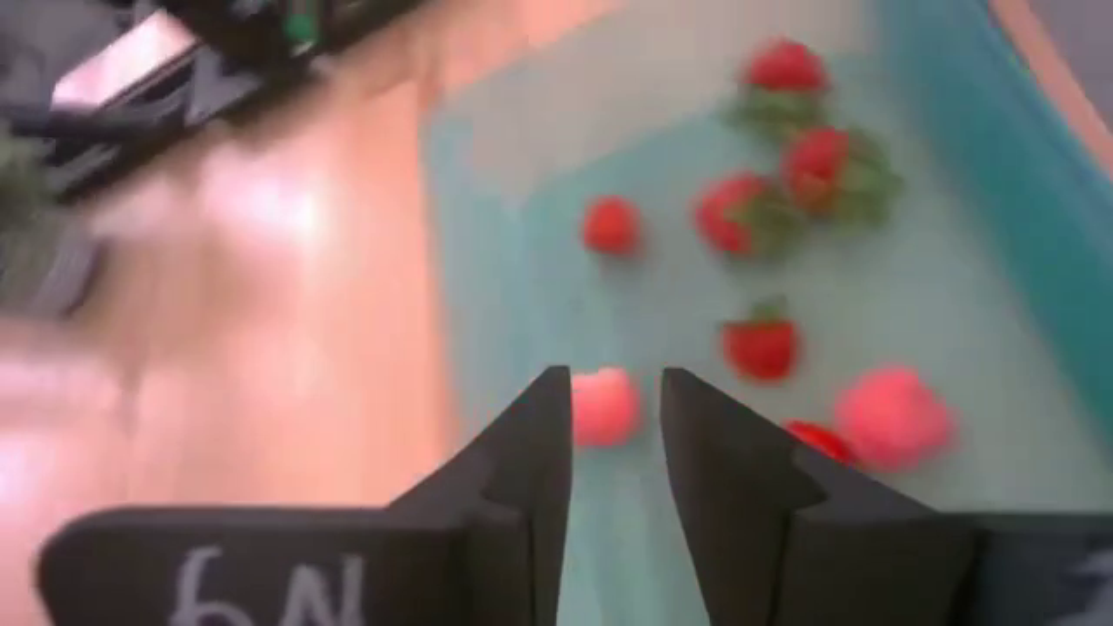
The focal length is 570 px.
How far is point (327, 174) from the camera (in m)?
0.354
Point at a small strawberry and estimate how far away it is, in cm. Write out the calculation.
Position in the image: (762, 338)
Edge pixels: (727, 361), (795, 330)
Apparent span = √((795 − 727)² + (361 − 330)²) = 75 px
Real span ≈ 2.7 cm
Distance from the camera = focal length × real span ÷ apparent span = 570 × 2.7 ÷ 75 = 20.5 cm
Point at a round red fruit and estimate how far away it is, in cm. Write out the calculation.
Position in the image: (786, 68)
Edge pixels: (748, 66), (823, 66)
Apparent span = 823 − 748 = 75 px
Real span ≈ 3.0 cm
Distance from the camera = focal length × real span ÷ apparent span = 570 × 3.0 ÷ 75 = 22.8 cm
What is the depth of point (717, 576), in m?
0.078
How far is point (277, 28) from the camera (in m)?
0.374
